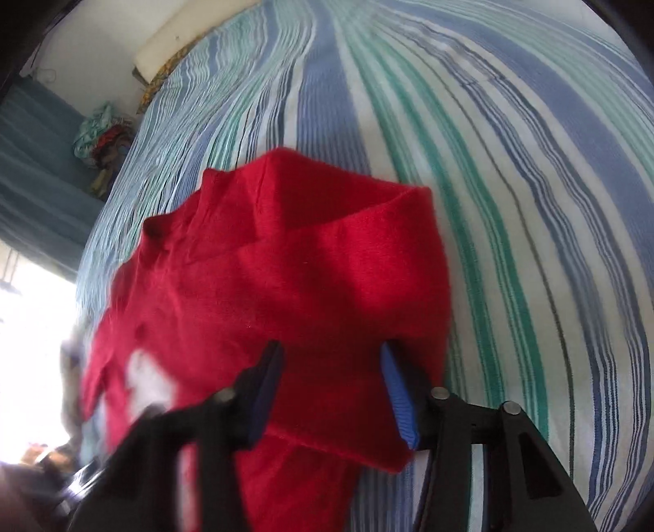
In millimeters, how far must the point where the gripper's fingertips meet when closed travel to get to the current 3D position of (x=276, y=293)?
41

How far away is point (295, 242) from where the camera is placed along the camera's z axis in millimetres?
130

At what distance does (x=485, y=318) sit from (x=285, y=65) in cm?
43.8

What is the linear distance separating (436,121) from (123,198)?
827 mm

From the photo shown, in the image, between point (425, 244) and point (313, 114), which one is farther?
point (313, 114)

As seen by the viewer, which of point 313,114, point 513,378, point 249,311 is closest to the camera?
point 513,378

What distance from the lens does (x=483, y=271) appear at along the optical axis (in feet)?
0.323

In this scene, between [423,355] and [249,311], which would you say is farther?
[249,311]

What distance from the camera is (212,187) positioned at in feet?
0.652

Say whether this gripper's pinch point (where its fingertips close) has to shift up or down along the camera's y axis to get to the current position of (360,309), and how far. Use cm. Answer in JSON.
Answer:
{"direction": "up", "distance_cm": 2.2}

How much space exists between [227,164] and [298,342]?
0.647 feet

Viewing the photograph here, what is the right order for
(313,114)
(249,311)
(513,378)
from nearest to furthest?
(513,378)
(249,311)
(313,114)

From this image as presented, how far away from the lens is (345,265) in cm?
11.8

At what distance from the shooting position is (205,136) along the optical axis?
0.306 metres

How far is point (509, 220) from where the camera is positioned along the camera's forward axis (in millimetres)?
98

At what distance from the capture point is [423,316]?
0.101 meters

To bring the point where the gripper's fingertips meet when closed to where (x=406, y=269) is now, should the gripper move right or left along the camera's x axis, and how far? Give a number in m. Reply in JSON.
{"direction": "right", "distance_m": 0.031}

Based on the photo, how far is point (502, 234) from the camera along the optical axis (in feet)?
0.323

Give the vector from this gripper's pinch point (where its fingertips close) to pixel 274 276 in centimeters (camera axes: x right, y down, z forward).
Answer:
(-3.0, -3.8, 0.3)

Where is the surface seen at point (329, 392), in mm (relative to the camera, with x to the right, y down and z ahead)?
(0, 52, 106)

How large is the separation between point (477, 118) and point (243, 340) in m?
0.205

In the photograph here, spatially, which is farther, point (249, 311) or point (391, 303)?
point (249, 311)

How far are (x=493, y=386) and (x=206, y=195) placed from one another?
248mm

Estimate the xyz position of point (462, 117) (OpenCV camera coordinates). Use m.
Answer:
(0.088, -0.106, 0.124)

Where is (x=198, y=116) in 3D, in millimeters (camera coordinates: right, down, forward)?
(-320, -396, 457)

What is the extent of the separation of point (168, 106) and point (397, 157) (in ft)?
4.172

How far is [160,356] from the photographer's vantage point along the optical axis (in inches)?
6.92
